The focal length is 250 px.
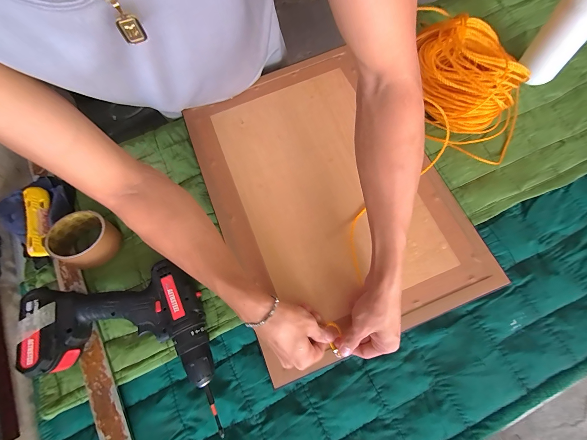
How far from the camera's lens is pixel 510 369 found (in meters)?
0.349

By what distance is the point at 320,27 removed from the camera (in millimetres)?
1556

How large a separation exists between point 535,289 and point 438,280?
152 mm

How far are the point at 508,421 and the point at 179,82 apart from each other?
600 millimetres

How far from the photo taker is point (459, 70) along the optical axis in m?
0.401

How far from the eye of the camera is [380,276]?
0.293 meters

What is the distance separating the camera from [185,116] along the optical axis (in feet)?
1.613

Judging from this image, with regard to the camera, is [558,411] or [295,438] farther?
[558,411]

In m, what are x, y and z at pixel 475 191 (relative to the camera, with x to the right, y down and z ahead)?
(0.305, -0.047, 0.418)

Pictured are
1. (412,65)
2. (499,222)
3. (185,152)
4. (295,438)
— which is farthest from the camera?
(185,152)

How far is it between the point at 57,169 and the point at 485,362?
1.857 feet

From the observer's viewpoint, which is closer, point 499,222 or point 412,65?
point 412,65

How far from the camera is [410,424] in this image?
0.337m

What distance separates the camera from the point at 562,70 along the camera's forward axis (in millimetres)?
472

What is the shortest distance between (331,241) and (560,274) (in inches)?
14.02

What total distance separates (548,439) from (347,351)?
1.229m

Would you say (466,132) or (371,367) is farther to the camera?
(466,132)

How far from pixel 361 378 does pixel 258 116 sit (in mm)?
476

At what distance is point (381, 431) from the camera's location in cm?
33.8

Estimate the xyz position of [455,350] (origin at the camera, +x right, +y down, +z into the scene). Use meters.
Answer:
(0.234, 0.188, 0.360)

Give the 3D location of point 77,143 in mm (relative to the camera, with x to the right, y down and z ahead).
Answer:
(-200, -71, 231)

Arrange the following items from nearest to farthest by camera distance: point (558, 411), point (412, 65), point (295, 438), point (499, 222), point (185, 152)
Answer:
point (412, 65) → point (295, 438) → point (499, 222) → point (185, 152) → point (558, 411)

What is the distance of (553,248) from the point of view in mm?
396
